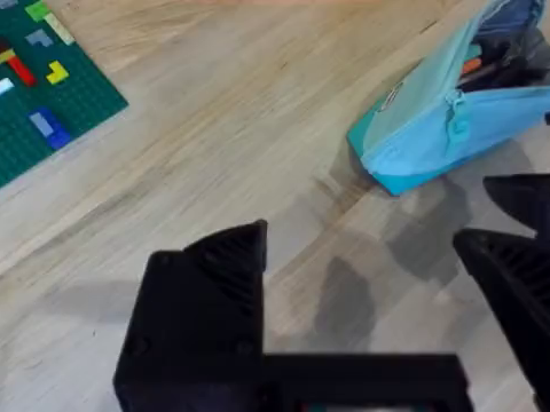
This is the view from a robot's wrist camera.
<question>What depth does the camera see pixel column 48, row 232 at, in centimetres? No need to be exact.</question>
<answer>33 centimetres.</answer>
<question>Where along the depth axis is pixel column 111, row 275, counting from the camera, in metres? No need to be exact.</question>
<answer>Estimated at 0.33 metres.</answer>
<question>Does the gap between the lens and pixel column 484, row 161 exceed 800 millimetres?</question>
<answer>no</answer>
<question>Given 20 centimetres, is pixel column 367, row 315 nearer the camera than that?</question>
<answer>no</answer>
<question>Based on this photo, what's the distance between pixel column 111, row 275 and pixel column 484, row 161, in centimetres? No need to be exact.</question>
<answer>About 37 centimetres, straight-line.</answer>
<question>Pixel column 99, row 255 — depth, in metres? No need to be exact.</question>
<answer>It's roughly 0.33 metres from the lens.</answer>
